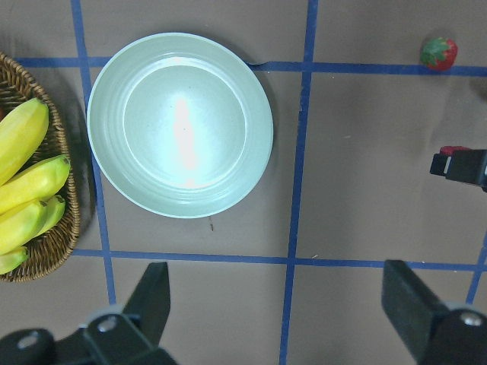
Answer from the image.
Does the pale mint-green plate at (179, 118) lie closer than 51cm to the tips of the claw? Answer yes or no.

Yes

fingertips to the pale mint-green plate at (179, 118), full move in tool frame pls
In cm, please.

Left by 9.3cm / up by 5.8cm / forward by 24.5cm

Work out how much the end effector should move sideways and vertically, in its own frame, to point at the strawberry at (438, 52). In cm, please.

Right by 16.3cm / up by 12.1cm

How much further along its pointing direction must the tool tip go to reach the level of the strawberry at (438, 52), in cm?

21.1cm

